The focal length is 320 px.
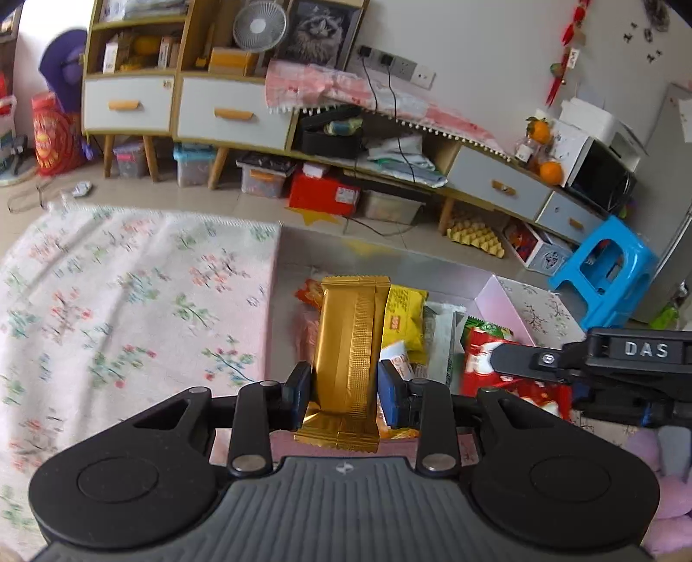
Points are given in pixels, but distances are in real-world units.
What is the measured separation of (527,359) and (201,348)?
0.697 feet

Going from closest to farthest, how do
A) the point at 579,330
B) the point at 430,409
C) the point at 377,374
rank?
the point at 430,409
the point at 377,374
the point at 579,330

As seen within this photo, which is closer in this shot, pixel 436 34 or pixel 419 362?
pixel 419 362

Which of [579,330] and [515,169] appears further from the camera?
[515,169]

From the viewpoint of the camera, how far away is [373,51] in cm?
90.7

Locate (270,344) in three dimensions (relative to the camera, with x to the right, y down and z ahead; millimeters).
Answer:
(-45, 31, 195)

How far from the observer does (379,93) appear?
2.803 ft

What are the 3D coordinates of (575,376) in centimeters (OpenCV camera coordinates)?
(11.2, 4.0, 12.1)

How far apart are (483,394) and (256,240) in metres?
0.287

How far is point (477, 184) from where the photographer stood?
40.92 inches

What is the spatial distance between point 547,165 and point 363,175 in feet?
2.452

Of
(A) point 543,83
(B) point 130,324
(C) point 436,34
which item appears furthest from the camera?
(A) point 543,83

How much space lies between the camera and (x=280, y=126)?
2.833 ft

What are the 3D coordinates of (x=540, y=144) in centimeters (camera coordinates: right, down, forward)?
(79.5, -60.1, 101.2)

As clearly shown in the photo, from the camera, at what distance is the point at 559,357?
0.132m

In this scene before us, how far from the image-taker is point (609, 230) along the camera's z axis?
992mm

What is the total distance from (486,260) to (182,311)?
1199 mm

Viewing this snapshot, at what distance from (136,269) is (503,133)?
1.426m

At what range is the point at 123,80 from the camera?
659 millimetres

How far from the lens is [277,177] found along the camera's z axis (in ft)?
3.302

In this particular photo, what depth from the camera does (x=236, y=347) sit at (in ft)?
0.751

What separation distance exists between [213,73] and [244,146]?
0.267 meters

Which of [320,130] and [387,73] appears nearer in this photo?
[320,130]
